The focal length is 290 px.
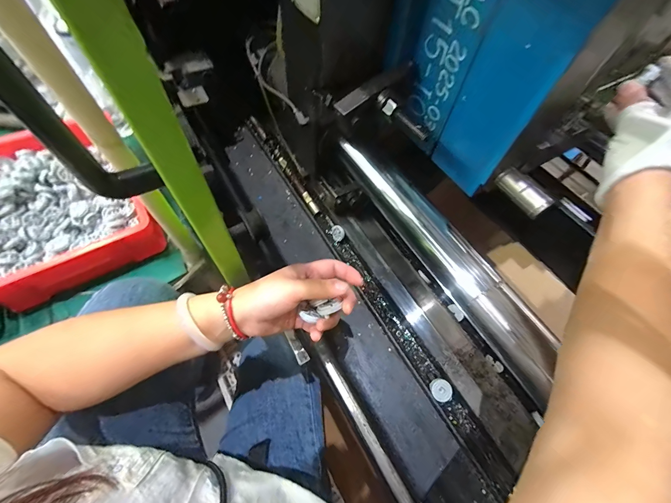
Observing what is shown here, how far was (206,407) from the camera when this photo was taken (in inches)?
43.73

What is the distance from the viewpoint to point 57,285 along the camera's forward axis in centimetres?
48.8

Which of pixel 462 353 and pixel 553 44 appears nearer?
pixel 553 44

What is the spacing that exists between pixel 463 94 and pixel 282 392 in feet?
1.661

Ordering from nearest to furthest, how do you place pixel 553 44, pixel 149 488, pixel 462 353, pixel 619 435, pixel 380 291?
pixel 619 435 < pixel 149 488 < pixel 553 44 < pixel 462 353 < pixel 380 291

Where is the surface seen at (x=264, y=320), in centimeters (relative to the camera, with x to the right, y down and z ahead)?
(-7.2, 6.9, 29.6)

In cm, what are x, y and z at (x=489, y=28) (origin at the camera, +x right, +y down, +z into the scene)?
(15.8, -23.0, 30.1)

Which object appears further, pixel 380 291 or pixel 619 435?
pixel 380 291

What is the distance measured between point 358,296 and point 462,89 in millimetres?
328

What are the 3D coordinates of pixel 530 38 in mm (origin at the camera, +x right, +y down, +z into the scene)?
(182, -199, 273)

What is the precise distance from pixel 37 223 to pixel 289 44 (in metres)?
0.549

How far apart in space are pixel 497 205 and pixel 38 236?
38.99 inches

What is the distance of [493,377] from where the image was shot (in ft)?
1.422

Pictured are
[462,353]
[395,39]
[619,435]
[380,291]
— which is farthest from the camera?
[380,291]

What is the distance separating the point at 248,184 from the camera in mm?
613

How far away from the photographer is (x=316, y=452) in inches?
18.20

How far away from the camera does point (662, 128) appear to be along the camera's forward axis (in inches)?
10.22

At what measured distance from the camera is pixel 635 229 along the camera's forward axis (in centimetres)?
26.3

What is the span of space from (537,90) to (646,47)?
0.471ft

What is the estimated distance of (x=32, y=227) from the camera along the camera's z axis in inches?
20.81

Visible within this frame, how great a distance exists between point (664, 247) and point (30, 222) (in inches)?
34.88

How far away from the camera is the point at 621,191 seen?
0.272 m
